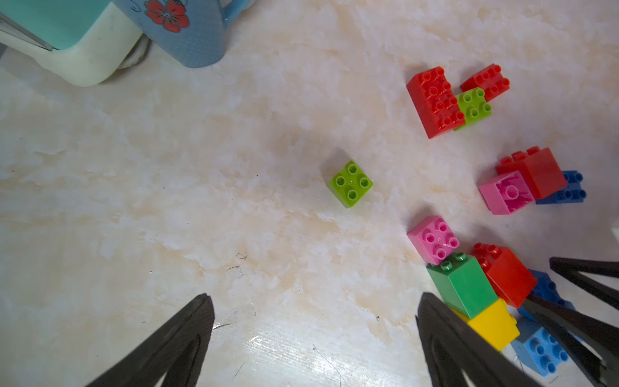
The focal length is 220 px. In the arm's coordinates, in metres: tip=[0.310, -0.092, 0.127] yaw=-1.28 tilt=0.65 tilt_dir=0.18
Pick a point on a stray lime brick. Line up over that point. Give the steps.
Stray lime brick: pixel (349, 184)
Going straight down, the gripper lands at: (301, 263)
Offset right in the picture ≈ 0.044 m
Offset up in the picture ≈ 0.069 m
Picture right, in the arm's axes = (cos(yaw), sin(yaw)) = (cos(-1.28), sin(-1.28)) = (0.287, -0.958)
Picture up, in the arm's axes = (-sin(yaw), cos(yaw)) = (0.958, 0.287)
Move = offset right × picture right + offset up × picture up = 0.044 × (0.287, -0.958) + 0.069 × (0.958, 0.287) = (0.079, -0.022) m
Goal = tip + move = (0.310, -0.092) + (0.079, -0.022) = (0.389, -0.114) m
Distance to move = √(0.079² + (-0.022)²) = 0.082 m
Lined up to begin with (within 0.02 m)? 0.082 ≥ 0.02, so no
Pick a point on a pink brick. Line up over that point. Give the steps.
Pink brick: pixel (506, 192)
Going straight down, the gripper lands at: (301, 263)
Offset right in the picture ≈ 0.201 m
Offset up in the picture ≈ 0.063 m
Picture right, in the arm's axes = (cos(yaw), sin(yaw)) = (cos(-1.28), sin(-1.28)) = (0.287, -0.958)
Picture up, in the arm's axes = (-sin(yaw), cos(yaw)) = (0.958, 0.287)
Move = offset right × picture right + offset up × picture up = 0.201 × (0.287, -0.958) + 0.063 × (0.958, 0.287) = (0.118, -0.174) m
Goal = tip + move = (0.310, -0.092) + (0.118, -0.174) = (0.428, -0.266) m
Distance to move = √(0.118² + (-0.174)²) = 0.210 m
Lined up to begin with (within 0.02 m)? 0.210 ≥ 0.02, so no
